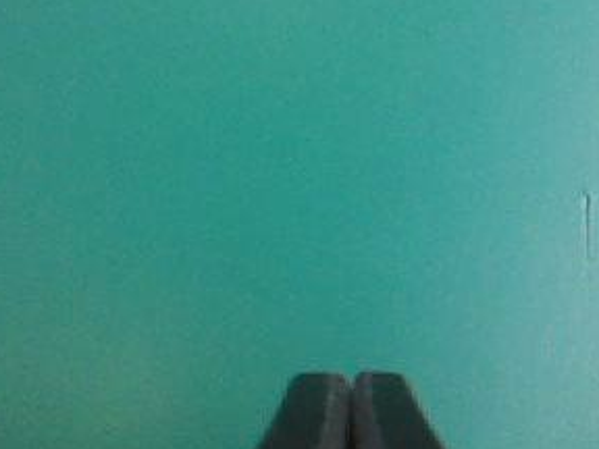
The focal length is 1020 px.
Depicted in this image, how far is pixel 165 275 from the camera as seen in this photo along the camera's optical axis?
32.8cm

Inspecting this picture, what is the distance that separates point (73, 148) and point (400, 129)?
0.12m

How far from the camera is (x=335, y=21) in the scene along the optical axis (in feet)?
1.04

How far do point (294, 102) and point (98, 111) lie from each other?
0.07 m

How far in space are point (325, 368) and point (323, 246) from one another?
1.42 inches

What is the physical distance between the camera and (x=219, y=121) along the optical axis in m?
0.33

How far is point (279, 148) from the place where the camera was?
31.9cm

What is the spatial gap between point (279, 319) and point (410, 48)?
0.297 ft

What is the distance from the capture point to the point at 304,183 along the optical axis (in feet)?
1.03

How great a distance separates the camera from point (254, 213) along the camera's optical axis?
1.045 ft

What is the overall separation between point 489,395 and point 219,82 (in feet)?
0.43

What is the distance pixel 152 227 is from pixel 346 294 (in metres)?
0.07

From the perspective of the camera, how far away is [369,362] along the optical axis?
29.5cm

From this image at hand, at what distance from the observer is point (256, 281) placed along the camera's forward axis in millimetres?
315

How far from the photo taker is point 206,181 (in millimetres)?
327

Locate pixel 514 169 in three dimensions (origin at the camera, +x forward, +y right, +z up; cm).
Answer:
(28.6, 6.1, 1.5)

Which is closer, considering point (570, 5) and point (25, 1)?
point (570, 5)

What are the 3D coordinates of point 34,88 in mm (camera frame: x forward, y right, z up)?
(358, -92, 47)

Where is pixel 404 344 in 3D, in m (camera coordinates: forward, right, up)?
(0.291, 0.030, -0.034)

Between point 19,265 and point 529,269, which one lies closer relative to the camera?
point 529,269

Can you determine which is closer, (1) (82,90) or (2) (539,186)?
(2) (539,186)
